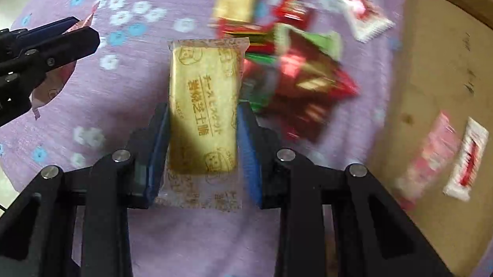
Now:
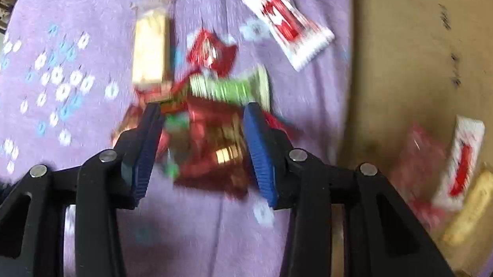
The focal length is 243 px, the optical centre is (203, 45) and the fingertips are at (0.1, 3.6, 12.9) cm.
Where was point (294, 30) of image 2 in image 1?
[364, 12]
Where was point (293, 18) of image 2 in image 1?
[364, 4]
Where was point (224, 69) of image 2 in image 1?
[305, 26]
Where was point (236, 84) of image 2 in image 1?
[319, 37]
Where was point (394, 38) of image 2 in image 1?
[431, 45]
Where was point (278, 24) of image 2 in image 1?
[351, 5]
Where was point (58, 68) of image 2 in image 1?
out of view
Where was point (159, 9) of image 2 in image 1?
out of view
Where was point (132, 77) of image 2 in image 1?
[212, 16]
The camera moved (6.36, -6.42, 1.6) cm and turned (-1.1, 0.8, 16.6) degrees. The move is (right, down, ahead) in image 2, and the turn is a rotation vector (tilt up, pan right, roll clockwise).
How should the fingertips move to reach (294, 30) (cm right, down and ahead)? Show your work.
Same point in image 1: (364, 12)
Lens distortion: too large to triangulate
Estimated depth ≈ 17.5 cm
Right of the camera ≈ 6.9 cm
Down from the camera ≈ -1.2 cm
From the fingertips = (right, down, depth) - fingertips = (6.9, -1.2, 17.5) - (0.1, 3.6, 12.9) = (6.8, -4.8, 4.6) cm
Would the fingertips close on that exact spot? no
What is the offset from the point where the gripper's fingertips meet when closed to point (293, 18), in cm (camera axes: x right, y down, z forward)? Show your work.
Same point in image 1: (364, 4)
Lens distortion: too large to triangulate
Estimated depth ≈ 17.5 cm
Right of the camera ≈ 6.8 cm
Down from the camera ≈ -2.0 cm
From the fingertips = (right, down, depth) - fingertips = (6.8, -2.0, 17.5) - (0.1, 3.6, 12.9) = (6.7, -5.6, 4.6) cm
Would the fingertips close on that exact spot? no
